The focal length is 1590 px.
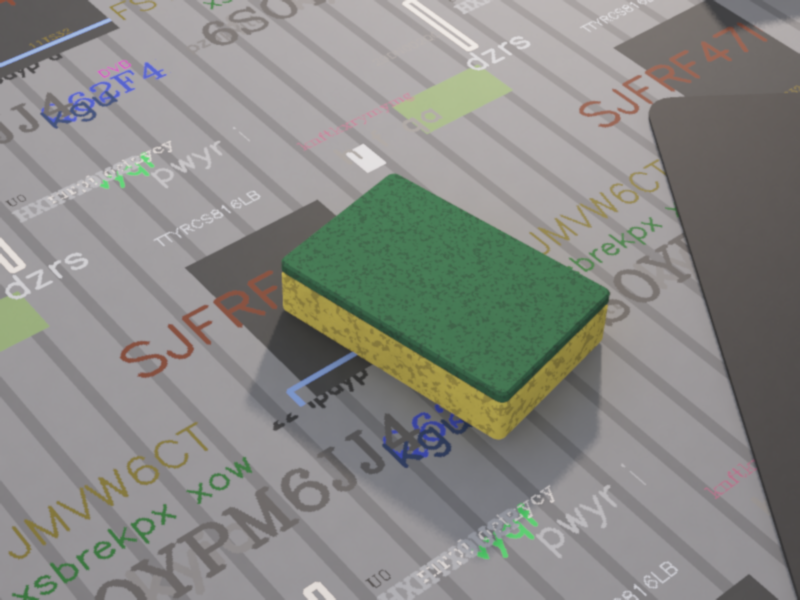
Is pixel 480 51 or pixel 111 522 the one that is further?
pixel 480 51

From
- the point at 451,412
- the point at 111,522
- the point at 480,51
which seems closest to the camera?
the point at 111,522

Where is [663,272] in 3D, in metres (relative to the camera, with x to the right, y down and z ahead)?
(0.110, -0.012, 0.664)

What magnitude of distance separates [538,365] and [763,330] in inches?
4.24

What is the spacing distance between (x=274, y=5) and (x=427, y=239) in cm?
21.4

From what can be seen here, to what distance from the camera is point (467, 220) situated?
643 millimetres

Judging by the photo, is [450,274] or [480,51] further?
[480,51]

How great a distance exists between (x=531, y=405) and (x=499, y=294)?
0.148ft

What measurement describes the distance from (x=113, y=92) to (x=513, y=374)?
0.874ft

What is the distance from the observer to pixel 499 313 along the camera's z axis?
0.606m

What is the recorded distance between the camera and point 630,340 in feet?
2.088

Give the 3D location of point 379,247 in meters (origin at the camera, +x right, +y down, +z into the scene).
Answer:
(-0.008, -0.021, 0.631)

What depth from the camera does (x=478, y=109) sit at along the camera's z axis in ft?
2.423

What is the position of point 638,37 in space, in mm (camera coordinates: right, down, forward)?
(118, -129, 781)

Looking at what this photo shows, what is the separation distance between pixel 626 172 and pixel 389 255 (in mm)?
139

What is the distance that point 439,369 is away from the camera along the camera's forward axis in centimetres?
59.5

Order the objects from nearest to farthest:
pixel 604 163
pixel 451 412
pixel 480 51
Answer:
pixel 451 412, pixel 604 163, pixel 480 51

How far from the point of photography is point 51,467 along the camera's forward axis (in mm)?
584

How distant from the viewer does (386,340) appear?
0.606m

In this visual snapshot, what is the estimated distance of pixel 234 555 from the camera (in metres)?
0.558

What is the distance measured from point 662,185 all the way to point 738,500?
0.175 meters

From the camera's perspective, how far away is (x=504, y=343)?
59.5cm

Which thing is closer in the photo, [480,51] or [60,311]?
[60,311]
